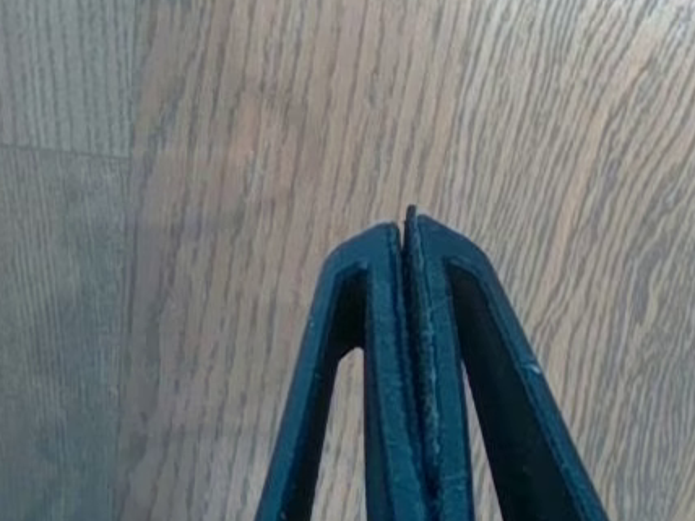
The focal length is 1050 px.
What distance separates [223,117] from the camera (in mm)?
415

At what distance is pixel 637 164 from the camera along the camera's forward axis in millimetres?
427

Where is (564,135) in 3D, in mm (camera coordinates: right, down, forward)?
(85, -50, 422)

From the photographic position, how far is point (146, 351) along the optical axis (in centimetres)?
44.9

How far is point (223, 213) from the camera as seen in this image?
429 mm

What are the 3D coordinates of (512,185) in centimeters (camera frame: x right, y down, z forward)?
(6.6, -3.0, 42.8)

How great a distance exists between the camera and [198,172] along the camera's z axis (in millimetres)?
423

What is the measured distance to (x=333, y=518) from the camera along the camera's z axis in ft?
1.558

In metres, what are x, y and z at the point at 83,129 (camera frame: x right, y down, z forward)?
(-0.107, -0.053, 0.416)

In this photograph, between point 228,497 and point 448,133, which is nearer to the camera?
point 448,133

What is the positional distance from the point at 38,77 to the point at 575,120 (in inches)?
8.43

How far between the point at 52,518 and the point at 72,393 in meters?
0.067

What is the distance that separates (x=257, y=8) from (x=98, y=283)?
133mm

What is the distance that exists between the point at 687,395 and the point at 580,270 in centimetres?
8.1

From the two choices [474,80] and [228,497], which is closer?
[474,80]

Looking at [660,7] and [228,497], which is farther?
[228,497]

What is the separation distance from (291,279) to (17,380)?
0.131m

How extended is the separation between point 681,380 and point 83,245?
0.267m

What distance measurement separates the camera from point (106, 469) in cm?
46.8

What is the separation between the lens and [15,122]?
0.415m

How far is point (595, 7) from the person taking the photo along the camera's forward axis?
40.6 cm
